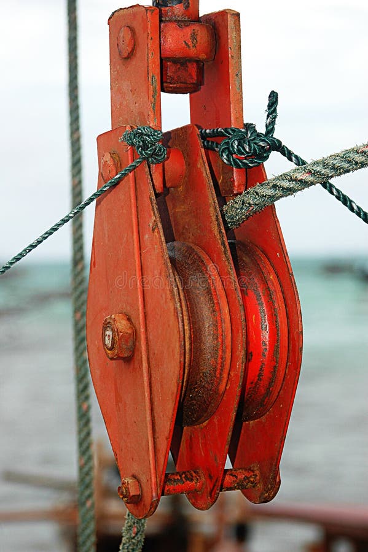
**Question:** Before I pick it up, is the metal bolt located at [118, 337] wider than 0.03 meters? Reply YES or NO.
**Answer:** YES.

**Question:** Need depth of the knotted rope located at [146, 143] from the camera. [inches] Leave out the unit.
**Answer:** 43.2

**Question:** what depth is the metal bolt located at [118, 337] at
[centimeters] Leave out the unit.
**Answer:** 110.1

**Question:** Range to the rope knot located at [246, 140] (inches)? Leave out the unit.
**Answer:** 43.7

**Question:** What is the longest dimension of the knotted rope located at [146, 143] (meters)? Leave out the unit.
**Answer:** 0.044

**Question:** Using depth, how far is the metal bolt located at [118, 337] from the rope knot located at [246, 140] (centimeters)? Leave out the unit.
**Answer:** 21.8

